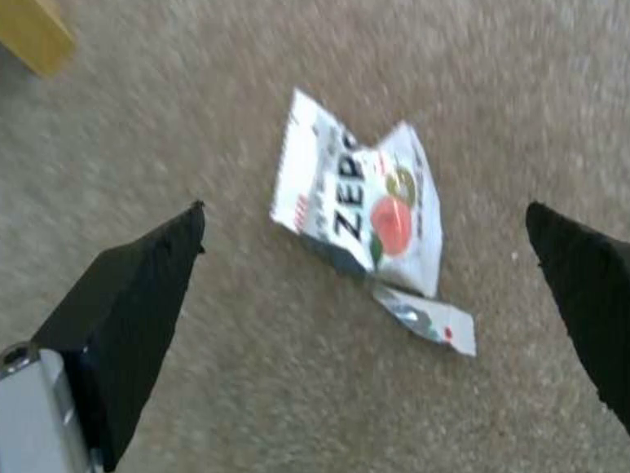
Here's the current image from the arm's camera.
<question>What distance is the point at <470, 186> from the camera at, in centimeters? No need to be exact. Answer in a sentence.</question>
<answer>I'd estimate 19 centimetres.</answer>
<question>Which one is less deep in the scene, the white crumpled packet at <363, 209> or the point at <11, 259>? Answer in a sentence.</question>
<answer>The closer one is the white crumpled packet at <363, 209>.</answer>
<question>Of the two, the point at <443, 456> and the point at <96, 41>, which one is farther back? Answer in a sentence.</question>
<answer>The point at <96, 41> is deeper.</answer>
